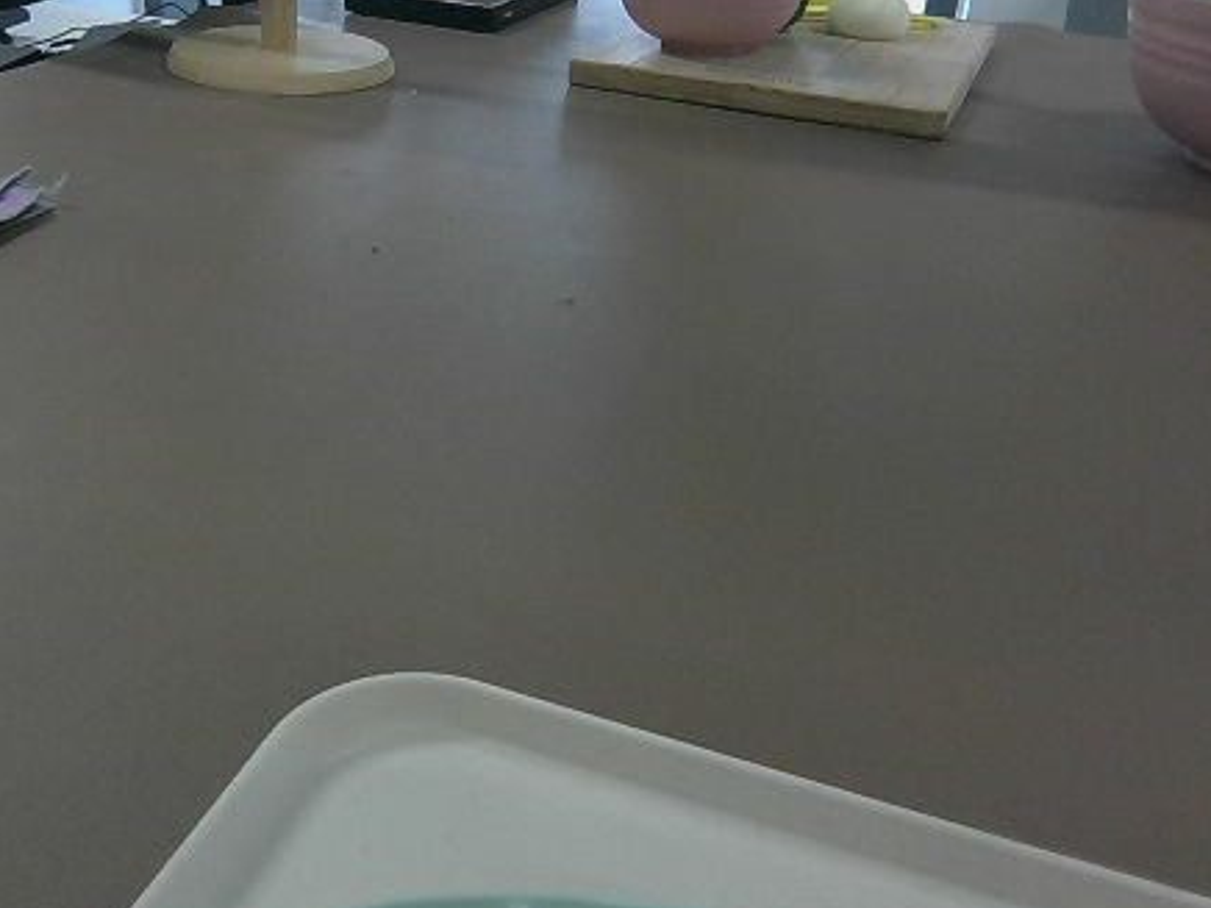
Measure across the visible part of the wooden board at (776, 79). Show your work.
Physical size ≈ 26.2 cm
Edge pixels: (570, 79), (973, 79)
Size in pixels = 973 − 570 = 403 px
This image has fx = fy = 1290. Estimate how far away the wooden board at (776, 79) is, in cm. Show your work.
Depth = focal length × physical size / size in pixels = 1290 × 26.2 / 403 = 83.9 cm
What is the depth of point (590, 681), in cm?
31.0
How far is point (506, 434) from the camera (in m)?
0.417
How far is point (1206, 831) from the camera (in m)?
0.274
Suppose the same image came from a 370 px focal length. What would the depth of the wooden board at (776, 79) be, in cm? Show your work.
Depth = focal length × physical size / size in pixels = 370 × 26.2 / 403 = 24.1 cm
